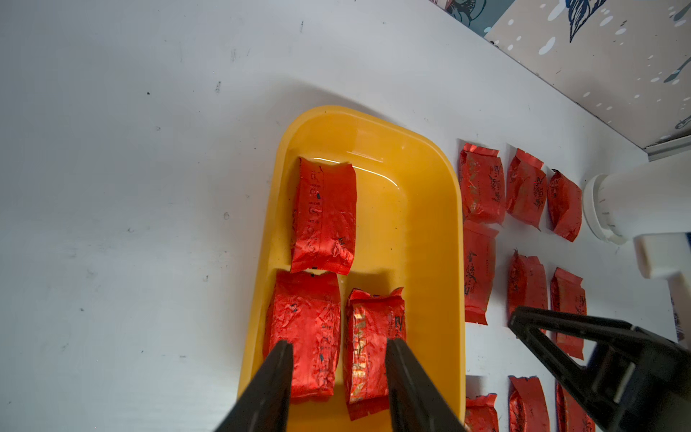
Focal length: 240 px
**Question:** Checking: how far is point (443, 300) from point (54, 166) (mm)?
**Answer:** That's roughly 308 millimetres.

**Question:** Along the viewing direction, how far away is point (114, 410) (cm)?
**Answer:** The camera is 15.8 centimetres from point (114, 410).

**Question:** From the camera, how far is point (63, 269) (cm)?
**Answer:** Approximately 16.0 centimetres.

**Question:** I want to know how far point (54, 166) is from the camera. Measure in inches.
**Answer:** 6.6 inches.

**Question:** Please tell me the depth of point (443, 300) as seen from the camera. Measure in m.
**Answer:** The depth is 0.211 metres.

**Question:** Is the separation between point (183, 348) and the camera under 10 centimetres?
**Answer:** nope

